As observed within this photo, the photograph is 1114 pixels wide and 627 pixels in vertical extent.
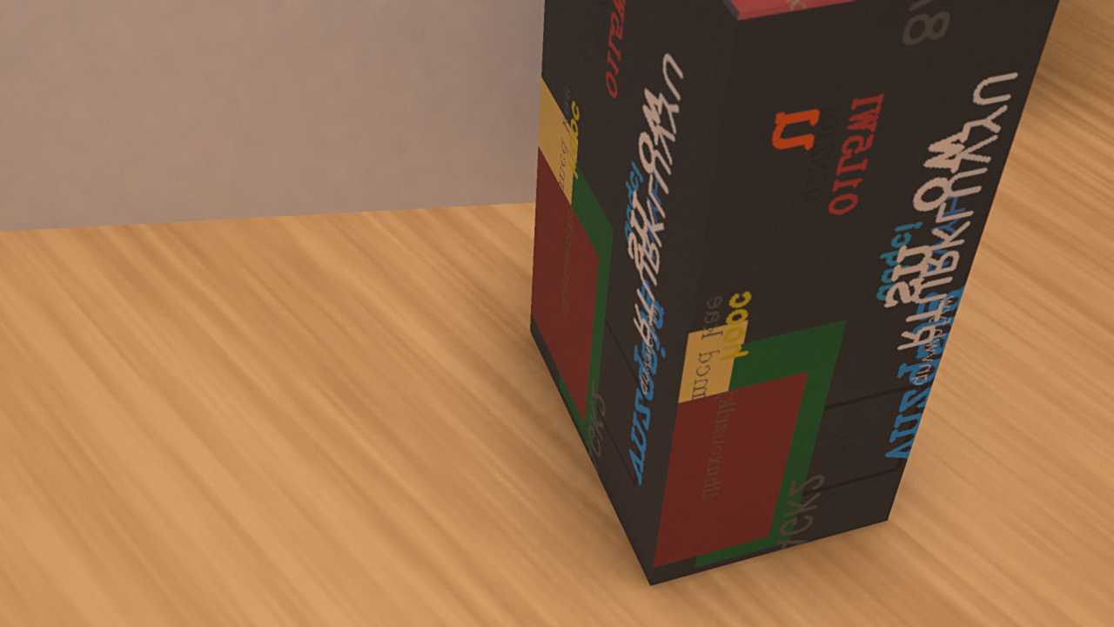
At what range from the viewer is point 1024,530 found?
0.377 meters

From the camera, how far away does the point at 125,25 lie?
396 millimetres

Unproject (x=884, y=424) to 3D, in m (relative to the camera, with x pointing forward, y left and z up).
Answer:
(0.345, -0.077, -0.026)

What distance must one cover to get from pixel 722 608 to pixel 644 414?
0.057 m

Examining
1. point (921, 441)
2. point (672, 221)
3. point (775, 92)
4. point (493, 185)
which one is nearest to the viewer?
point (775, 92)

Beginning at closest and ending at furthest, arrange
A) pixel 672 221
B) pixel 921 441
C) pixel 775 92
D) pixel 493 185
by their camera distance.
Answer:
pixel 775 92 → pixel 672 221 → pixel 921 441 → pixel 493 185

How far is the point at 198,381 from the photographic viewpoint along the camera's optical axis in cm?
40.1

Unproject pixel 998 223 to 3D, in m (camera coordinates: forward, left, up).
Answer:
(0.463, -0.139, 0.028)

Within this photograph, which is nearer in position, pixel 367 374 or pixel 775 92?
pixel 775 92

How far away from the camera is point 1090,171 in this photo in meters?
0.484

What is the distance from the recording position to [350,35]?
40.8 cm

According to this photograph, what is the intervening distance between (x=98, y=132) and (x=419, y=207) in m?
0.097

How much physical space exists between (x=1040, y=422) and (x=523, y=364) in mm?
143

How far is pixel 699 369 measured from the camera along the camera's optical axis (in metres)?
0.306

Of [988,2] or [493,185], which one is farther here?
[493,185]

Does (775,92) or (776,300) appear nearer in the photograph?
(775,92)

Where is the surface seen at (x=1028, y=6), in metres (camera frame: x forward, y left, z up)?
(0.266, -0.085, 0.055)

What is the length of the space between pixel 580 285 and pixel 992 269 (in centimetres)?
15.3

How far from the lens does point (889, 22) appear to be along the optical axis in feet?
0.842

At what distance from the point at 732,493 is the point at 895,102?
110 mm

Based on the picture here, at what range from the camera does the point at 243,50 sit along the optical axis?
0.407 metres

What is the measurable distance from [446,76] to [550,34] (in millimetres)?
84

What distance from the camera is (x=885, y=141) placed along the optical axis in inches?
10.93
